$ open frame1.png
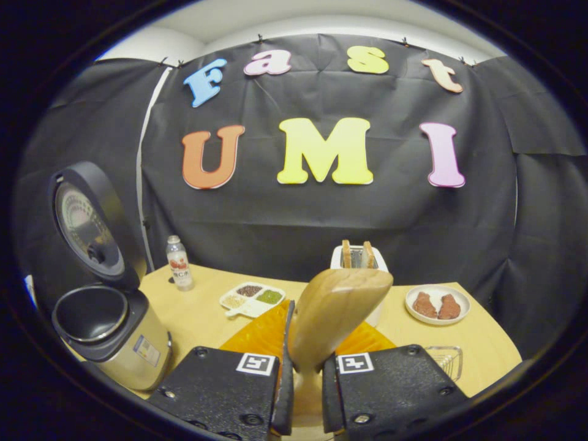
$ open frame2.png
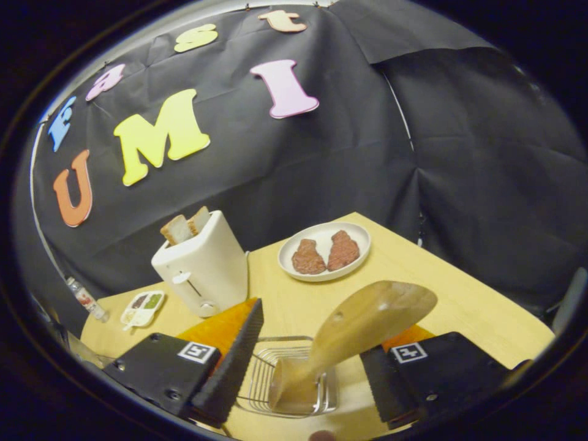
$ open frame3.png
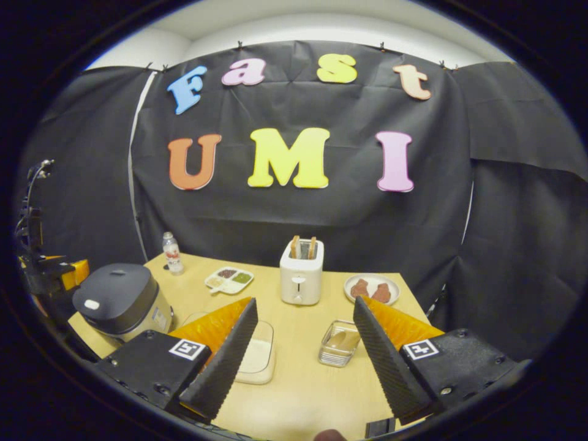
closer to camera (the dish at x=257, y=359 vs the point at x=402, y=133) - The dish at x=257, y=359.
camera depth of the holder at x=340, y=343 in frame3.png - 324 millimeters.
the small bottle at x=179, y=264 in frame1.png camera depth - 507 millimeters.
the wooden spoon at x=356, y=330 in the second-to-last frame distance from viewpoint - 69 millimeters.
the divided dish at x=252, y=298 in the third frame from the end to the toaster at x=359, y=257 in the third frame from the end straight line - 317 millimeters.
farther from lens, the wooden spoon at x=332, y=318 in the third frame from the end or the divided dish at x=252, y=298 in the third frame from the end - The divided dish.
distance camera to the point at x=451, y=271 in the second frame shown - 239 millimeters.
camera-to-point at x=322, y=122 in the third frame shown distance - 793 millimeters.
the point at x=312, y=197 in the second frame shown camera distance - 658 millimeters.
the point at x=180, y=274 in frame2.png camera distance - 265 millimeters.
